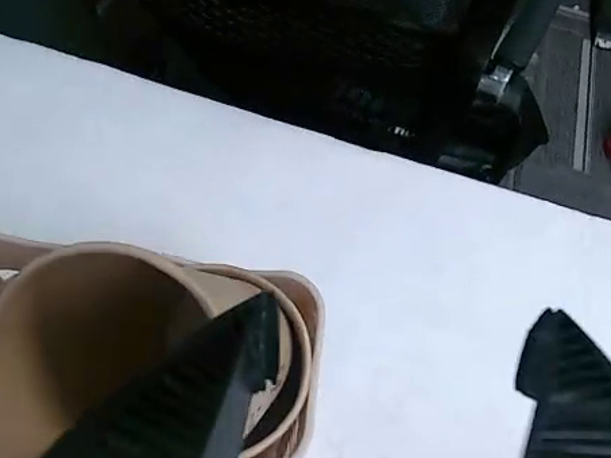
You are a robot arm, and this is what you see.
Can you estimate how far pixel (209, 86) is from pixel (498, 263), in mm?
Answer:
It's about 535 millimeters.
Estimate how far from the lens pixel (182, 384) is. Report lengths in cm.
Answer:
It's about 10.5 centimeters away.
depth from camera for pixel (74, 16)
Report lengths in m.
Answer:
Roughly 1.142 meters.
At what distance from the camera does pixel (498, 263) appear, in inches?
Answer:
Its depth is about 16.7 inches.
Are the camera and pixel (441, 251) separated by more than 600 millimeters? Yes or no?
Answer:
no
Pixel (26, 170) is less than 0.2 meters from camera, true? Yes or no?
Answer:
no
